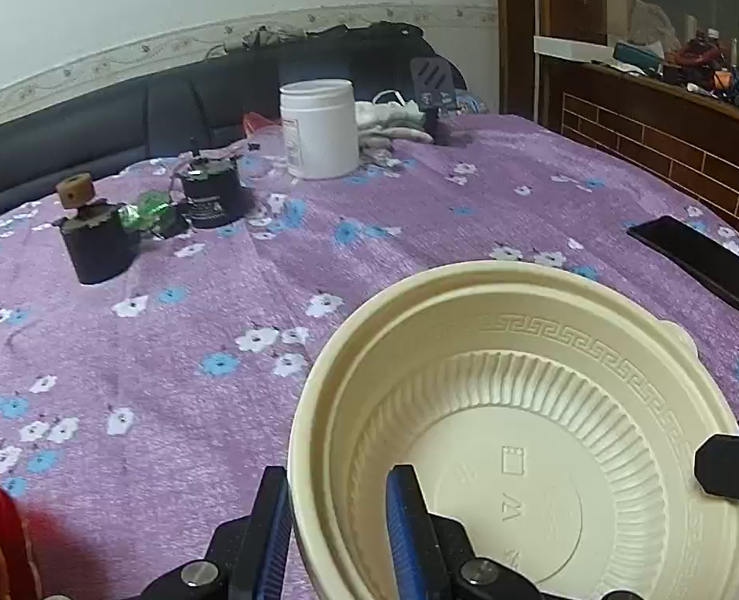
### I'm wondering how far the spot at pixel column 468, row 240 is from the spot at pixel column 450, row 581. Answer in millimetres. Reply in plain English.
Straight-line distance, the spot at pixel column 450, row 581 to the spot at pixel column 468, row 240: 344mm.

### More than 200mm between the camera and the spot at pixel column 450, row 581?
No.

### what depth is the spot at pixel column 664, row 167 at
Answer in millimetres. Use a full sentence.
In this image, the depth of the spot at pixel column 664, row 167 is roughly 976mm.

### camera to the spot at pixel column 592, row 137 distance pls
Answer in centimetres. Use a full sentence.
Measured from the camera, the spot at pixel column 592, row 137 is 122.5cm away.

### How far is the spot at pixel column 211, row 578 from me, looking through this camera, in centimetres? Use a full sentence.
Looking through the camera, the spot at pixel column 211, row 578 is about 7.0cm away.

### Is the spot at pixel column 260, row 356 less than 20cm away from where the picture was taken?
No.

